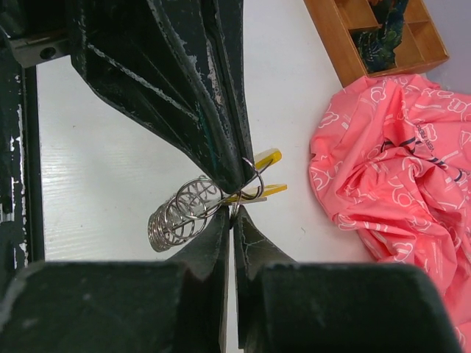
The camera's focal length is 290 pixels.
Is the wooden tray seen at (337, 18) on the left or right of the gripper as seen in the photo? Right, no doubt.
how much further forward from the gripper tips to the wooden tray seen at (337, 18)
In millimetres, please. 408 millimetres from the fingertips.
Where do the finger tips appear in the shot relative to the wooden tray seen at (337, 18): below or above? The finger tips appear below the wooden tray seen at (337, 18) in the shot.
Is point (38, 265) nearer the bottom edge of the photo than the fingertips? Yes.
